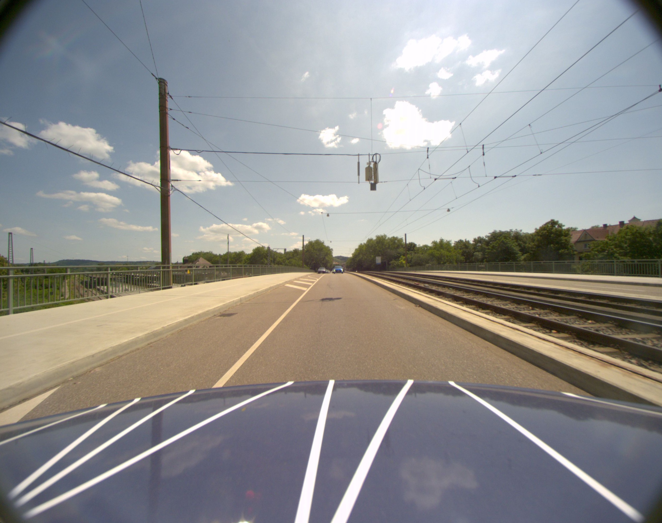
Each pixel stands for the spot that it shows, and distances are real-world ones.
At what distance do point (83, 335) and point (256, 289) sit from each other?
8.32 m

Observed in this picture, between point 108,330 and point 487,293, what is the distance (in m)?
12.1

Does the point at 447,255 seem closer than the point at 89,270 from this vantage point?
No

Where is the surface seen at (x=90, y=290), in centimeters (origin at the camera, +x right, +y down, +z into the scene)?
(-829, 90, 798)

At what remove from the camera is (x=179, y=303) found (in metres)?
8.57

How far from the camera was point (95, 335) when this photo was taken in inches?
193

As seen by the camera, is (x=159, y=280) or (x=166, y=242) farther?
(x=166, y=242)

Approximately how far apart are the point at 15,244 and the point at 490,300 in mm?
79802

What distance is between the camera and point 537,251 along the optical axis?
49084 mm

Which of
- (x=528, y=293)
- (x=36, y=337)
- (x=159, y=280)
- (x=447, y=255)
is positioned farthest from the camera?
(x=447, y=255)

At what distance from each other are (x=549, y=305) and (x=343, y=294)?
296 inches

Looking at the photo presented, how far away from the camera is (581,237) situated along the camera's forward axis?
52492 mm

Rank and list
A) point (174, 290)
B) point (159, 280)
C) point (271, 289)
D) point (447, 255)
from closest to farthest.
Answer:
point (159, 280) < point (174, 290) < point (271, 289) < point (447, 255)

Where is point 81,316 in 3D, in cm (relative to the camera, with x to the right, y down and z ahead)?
(-697, 146, 646)

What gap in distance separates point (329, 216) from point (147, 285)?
798 inches

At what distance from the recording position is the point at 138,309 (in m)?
7.50

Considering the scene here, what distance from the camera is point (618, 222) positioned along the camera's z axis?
50284 mm

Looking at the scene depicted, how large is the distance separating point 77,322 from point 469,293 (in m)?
12.8

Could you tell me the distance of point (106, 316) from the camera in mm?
6469

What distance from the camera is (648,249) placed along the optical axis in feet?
102

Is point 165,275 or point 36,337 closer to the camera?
point 36,337

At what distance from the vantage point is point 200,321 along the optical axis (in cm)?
653

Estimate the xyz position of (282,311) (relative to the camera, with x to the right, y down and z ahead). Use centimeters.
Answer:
(-173, 165, 807)
